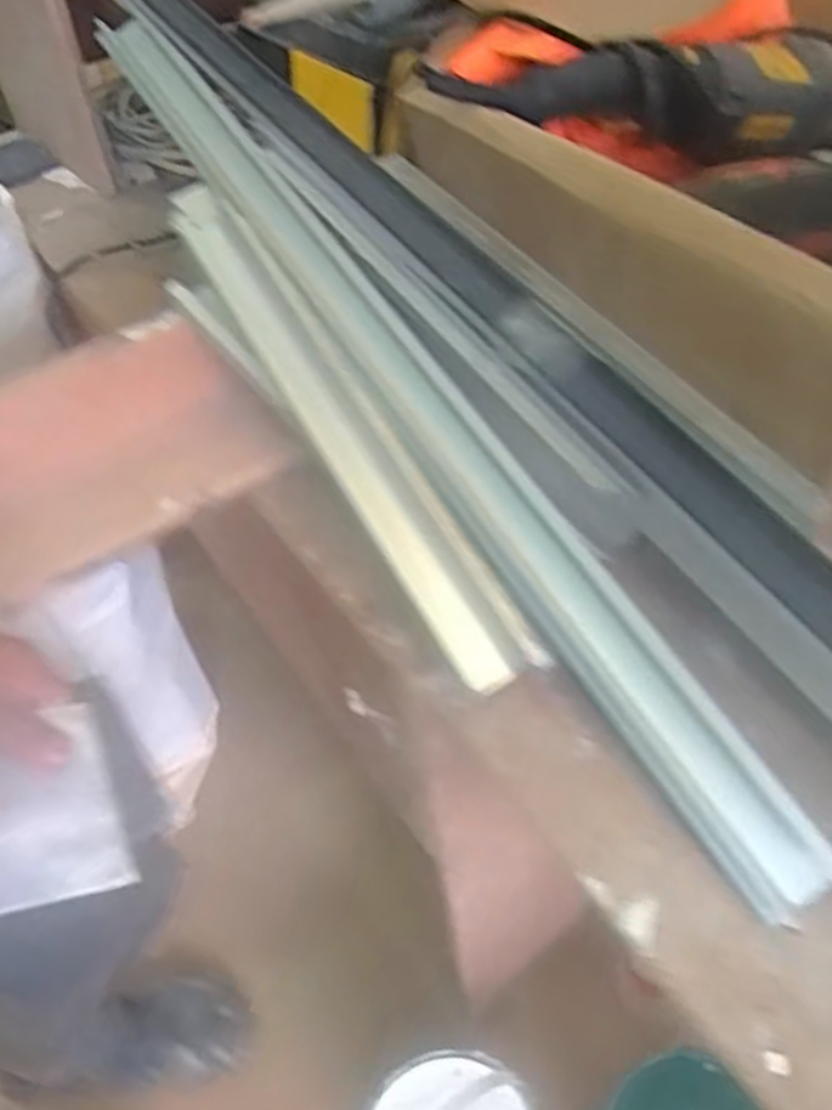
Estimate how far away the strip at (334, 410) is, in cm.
54.3
